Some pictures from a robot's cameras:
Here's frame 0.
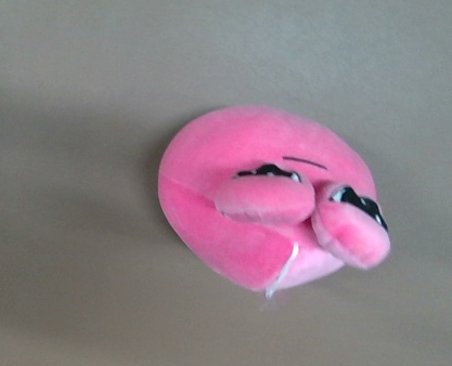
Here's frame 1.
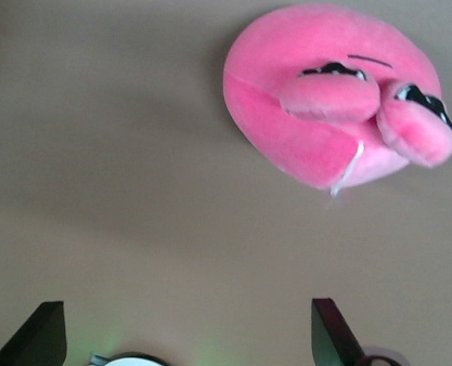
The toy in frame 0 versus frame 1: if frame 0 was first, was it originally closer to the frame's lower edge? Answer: yes
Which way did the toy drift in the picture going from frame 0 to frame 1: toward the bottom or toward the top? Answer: toward the top
